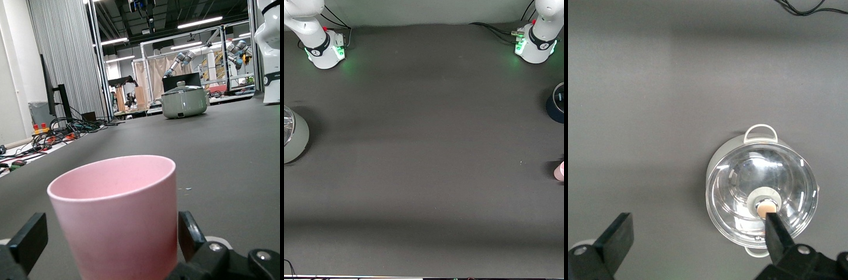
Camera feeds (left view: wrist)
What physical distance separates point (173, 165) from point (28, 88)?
284.6cm

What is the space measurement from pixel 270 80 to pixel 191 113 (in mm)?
389

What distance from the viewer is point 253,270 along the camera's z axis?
97 millimetres

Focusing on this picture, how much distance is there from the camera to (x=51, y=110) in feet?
3.963

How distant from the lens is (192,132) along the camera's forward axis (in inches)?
29.04

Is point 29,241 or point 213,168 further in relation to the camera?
point 213,168

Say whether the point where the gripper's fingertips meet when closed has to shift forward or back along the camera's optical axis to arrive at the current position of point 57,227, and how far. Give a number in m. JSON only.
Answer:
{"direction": "forward", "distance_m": 0.085}

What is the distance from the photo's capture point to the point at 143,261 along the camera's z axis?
0.110 meters

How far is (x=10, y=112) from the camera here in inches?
100.47

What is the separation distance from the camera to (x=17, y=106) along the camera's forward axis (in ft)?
8.306

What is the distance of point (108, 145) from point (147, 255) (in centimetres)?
65.7

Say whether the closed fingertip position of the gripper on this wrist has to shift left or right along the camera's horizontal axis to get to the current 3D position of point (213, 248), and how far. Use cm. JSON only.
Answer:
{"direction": "right", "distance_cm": 5.3}

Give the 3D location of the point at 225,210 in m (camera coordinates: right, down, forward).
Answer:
(0.086, 0.071, 0.230)

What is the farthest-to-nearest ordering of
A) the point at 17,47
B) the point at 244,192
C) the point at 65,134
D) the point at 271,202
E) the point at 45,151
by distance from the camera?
the point at 17,47, the point at 65,134, the point at 45,151, the point at 244,192, the point at 271,202

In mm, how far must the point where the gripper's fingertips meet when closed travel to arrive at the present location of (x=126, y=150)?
455

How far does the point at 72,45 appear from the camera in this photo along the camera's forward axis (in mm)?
2864

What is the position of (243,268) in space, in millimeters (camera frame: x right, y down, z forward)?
(46, 57, 101)

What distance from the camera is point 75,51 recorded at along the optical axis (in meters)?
2.877

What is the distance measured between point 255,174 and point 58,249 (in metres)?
0.259

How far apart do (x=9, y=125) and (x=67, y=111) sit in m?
1.537

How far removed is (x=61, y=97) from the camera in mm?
1446

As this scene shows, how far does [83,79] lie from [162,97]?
1959 millimetres

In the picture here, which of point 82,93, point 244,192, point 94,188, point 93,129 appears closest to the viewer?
point 94,188

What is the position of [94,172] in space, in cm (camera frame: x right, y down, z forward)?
(-3.1, 2.2, 15.0)

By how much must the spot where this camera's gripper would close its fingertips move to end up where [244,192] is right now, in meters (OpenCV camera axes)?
(0.137, -0.004, 0.098)

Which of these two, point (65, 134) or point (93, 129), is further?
point (93, 129)
